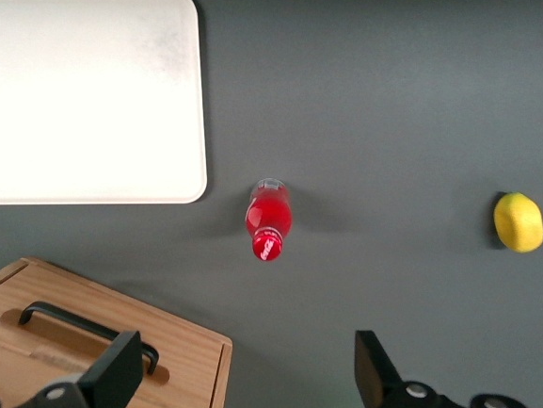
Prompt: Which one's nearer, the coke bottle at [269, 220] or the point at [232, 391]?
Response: the coke bottle at [269, 220]

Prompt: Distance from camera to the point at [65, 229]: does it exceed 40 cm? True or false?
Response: true

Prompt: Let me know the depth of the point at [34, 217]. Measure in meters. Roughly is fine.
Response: 0.51 m

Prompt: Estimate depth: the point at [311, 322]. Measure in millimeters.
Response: 567 mm

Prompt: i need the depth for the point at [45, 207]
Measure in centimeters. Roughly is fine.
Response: 51 cm

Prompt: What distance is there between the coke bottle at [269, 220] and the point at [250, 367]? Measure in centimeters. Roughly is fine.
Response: 33 cm

